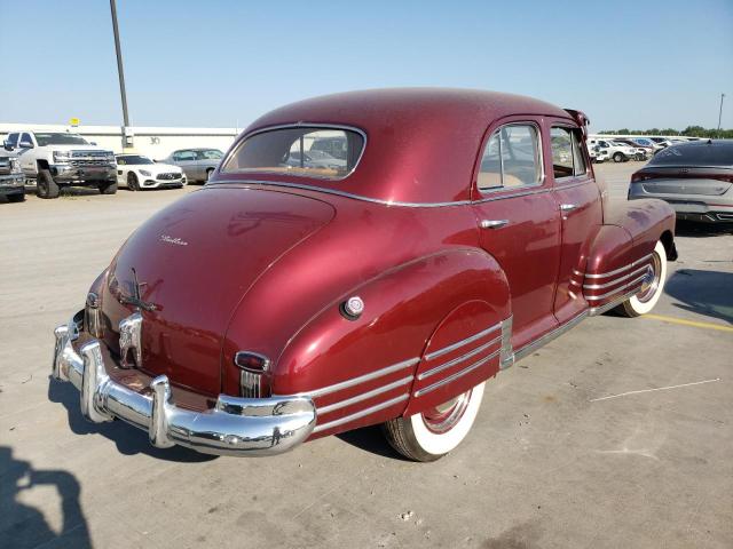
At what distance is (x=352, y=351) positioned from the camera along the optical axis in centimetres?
235

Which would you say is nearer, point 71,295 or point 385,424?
point 385,424

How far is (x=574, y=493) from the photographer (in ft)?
8.99

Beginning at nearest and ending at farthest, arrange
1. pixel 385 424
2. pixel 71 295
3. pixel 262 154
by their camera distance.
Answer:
pixel 385 424 < pixel 262 154 < pixel 71 295

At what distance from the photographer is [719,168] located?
8.03 metres

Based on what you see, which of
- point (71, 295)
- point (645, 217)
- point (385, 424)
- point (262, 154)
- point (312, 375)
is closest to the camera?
point (312, 375)

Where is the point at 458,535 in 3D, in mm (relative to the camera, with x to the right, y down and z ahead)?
(388, 1101, 2469)

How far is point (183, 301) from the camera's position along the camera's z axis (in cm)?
261

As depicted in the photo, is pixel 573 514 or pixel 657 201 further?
pixel 657 201

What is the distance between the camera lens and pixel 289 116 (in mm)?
3646

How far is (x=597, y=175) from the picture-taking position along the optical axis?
4738 mm

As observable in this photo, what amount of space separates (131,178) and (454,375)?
745 inches

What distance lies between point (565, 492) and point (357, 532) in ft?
3.29

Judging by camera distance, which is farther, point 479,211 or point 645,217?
point 645,217

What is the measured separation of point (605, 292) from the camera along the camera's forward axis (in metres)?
4.19

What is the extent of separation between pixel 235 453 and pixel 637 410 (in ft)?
8.22

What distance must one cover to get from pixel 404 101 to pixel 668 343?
9.78 ft

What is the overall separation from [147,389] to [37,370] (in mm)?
2090

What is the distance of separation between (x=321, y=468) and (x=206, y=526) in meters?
0.65

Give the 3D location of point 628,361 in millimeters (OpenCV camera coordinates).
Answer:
(1913, 640, 4289)

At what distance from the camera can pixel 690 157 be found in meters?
8.57

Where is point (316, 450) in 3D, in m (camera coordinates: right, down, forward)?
(-0.27, 0.95, 3.16)

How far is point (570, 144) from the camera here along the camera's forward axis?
4.45 metres
